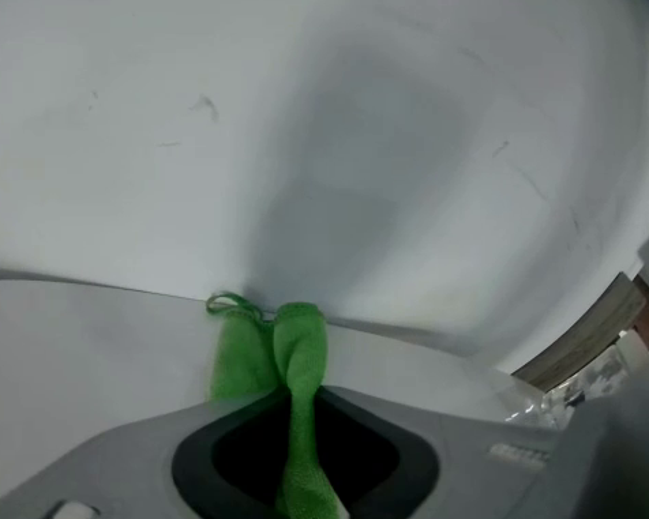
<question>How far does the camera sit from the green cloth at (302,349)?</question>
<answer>9.8 cm</answer>
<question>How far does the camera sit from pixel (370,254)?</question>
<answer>13.0 cm</answer>
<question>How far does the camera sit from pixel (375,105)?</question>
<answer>8.2 cm</answer>
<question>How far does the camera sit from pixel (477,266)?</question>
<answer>15.6 cm</answer>
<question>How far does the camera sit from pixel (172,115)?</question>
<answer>6.6 cm</answer>
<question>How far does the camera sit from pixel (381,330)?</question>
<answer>18.1 cm</answer>
